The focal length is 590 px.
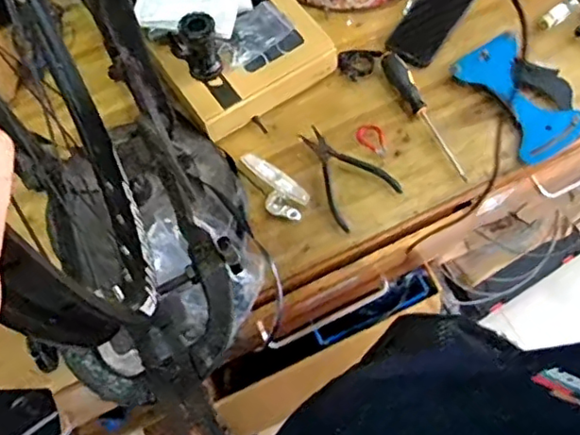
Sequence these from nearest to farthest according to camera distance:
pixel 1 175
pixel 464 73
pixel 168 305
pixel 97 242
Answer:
pixel 1 175
pixel 168 305
pixel 97 242
pixel 464 73

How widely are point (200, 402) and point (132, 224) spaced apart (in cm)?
19.0

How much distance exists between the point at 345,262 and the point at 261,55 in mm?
322

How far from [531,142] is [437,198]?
0.160m

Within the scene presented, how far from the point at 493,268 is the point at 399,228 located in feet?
1.501

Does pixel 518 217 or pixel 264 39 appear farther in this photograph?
pixel 518 217

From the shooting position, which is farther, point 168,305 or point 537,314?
point 537,314

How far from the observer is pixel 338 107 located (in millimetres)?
884

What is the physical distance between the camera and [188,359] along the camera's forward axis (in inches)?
15.57

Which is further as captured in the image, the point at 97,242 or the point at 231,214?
the point at 231,214

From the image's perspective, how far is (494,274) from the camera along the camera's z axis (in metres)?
1.190

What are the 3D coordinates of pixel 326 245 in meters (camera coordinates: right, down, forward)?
(0.049, 0.038, 0.799)

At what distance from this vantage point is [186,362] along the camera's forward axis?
15.53 inches

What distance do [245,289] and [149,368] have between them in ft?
1.112

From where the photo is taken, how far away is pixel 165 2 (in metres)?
0.818

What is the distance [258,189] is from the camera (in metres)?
0.820

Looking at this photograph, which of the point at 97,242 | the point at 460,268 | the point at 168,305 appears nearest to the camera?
the point at 168,305

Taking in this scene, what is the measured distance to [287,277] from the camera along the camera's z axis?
78.8 cm

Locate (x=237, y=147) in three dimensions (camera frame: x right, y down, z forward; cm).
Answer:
(-7.3, -9.8, 83.4)

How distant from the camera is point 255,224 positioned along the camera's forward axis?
80.6 centimetres

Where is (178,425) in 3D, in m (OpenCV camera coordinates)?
(-0.068, 0.127, 0.375)

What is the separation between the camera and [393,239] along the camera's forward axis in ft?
2.666

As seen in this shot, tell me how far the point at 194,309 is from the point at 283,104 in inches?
20.52
